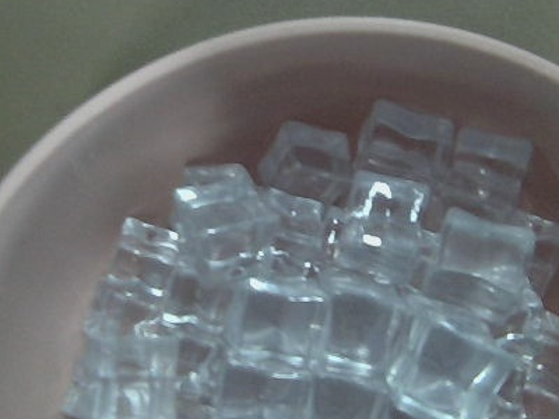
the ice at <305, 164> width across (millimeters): 27
